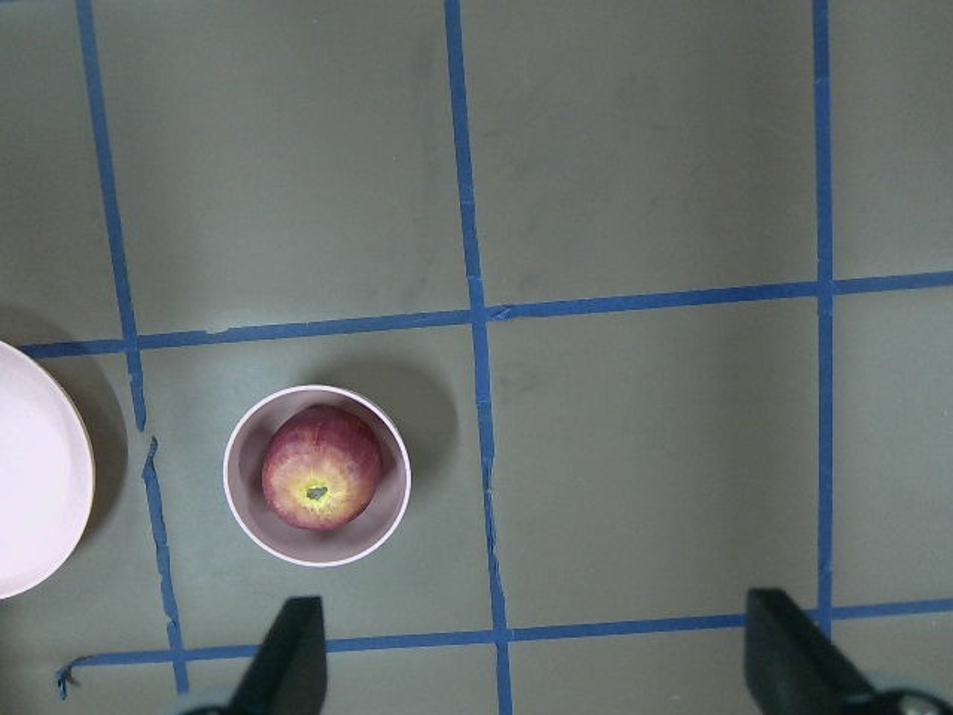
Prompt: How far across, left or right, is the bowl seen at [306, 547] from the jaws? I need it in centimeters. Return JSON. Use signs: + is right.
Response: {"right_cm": -13.0}

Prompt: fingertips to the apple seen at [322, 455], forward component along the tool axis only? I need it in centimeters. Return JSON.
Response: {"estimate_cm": 26.8}

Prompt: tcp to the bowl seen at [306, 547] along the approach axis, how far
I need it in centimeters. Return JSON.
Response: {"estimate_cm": 29.1}

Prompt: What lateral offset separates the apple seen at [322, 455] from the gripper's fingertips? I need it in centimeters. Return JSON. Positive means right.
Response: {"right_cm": -11.2}

